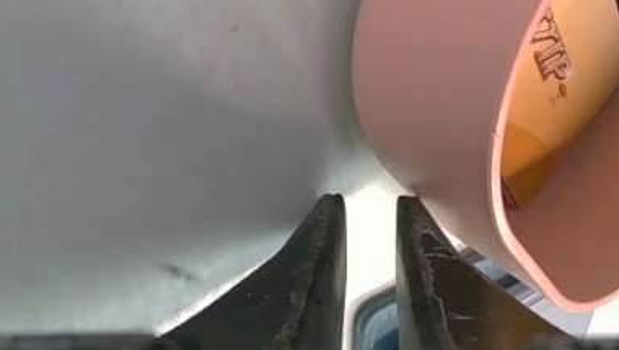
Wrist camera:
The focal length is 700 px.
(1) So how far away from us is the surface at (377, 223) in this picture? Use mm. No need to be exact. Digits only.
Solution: 166
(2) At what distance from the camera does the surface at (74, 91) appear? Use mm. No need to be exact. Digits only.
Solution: 109
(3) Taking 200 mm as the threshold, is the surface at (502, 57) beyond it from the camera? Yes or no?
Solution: no
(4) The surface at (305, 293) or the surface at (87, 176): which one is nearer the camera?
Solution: surface at (305, 293)
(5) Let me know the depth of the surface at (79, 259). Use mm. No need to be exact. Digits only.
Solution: 122
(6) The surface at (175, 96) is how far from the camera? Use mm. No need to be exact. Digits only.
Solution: 120
